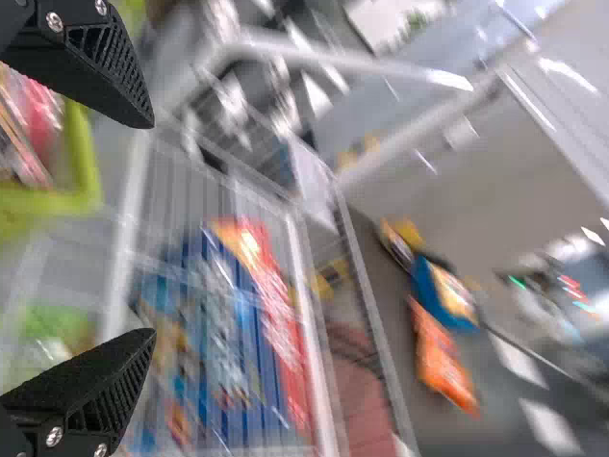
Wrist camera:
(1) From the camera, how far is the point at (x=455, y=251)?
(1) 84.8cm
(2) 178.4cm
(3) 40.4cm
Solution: (2) 178.4cm
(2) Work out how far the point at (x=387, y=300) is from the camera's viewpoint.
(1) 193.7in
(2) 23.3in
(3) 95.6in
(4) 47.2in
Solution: (4) 47.2in
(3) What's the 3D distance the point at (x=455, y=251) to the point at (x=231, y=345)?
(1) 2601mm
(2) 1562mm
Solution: (2) 1562mm
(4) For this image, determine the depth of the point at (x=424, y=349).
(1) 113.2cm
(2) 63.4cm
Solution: (1) 113.2cm
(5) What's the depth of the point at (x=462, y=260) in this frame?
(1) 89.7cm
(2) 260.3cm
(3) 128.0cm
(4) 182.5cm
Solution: (4) 182.5cm
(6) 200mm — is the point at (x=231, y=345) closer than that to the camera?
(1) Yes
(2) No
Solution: (2) No
